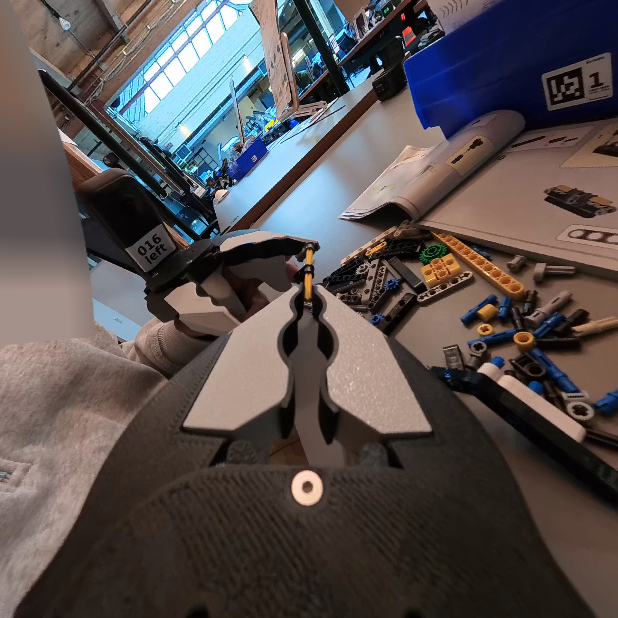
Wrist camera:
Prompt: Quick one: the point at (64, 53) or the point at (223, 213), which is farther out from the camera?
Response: It would be the point at (64, 53).

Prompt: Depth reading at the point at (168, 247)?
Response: Looks like 25.3 cm.

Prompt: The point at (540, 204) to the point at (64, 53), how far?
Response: roughly 631.4 cm

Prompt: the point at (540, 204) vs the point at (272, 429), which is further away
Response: The point at (540, 204) is farther.

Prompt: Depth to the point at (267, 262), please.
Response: It's about 22.6 cm away.

